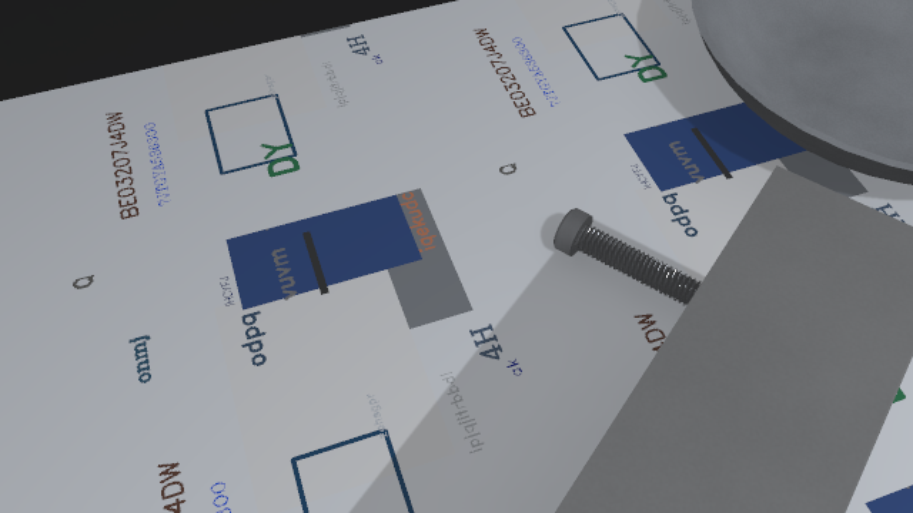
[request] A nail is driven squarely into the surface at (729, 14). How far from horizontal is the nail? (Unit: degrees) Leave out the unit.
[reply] 46
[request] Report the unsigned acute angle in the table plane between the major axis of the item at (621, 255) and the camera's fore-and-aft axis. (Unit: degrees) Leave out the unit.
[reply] 55
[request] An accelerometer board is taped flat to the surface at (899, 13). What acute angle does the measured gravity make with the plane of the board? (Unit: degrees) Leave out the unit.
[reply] 61
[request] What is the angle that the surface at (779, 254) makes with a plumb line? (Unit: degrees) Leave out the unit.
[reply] 90
